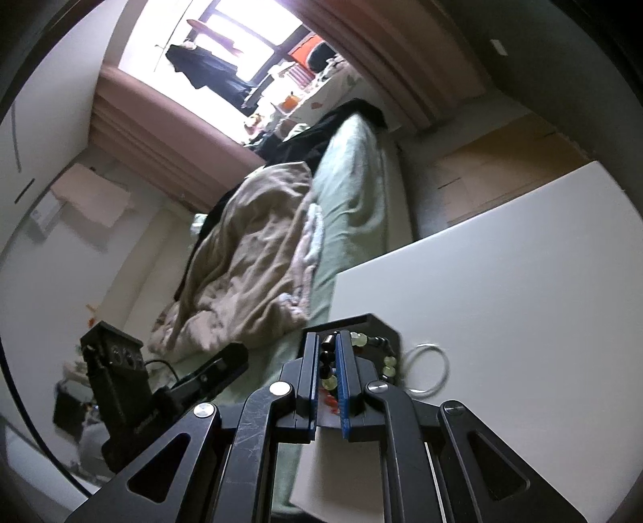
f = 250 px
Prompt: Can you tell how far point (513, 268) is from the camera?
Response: Roughly 19.0 cm from the viewpoint.

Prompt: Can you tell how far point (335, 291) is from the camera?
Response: Roughly 38.8 cm from the viewpoint.

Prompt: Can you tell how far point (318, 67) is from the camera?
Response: Roughly 123.6 cm from the viewpoint.

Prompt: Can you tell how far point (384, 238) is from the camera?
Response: Roughly 63.3 cm from the viewpoint.

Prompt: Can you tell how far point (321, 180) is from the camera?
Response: Roughly 74.8 cm from the viewpoint.

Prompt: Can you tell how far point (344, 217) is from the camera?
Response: Roughly 54.1 cm from the viewpoint.

